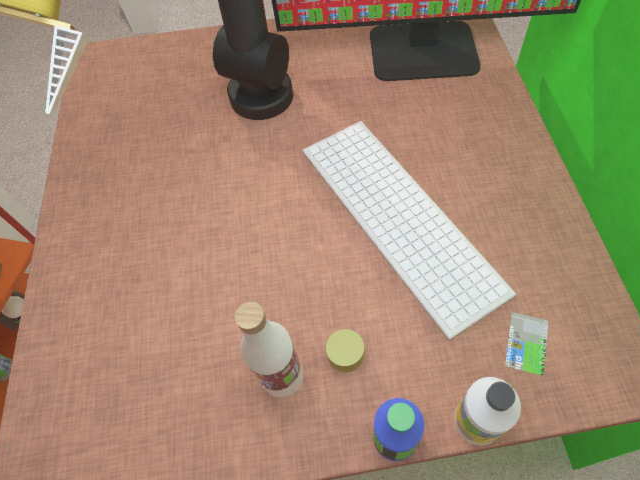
1. What distance is the cylinder seen at x=345, y=350 from the camera at?
Roughly 70.1 centimetres.
2. How far is the bottle seen at x=397, y=429 from where the picture was taken?
Roughly 54.3 centimetres.
3. For this image, determine the depth of point x=394, y=370.
Roughly 71.1 centimetres.
4. At what distance from the camera does point x=409, y=62 appear?
Roughly 102.3 centimetres.
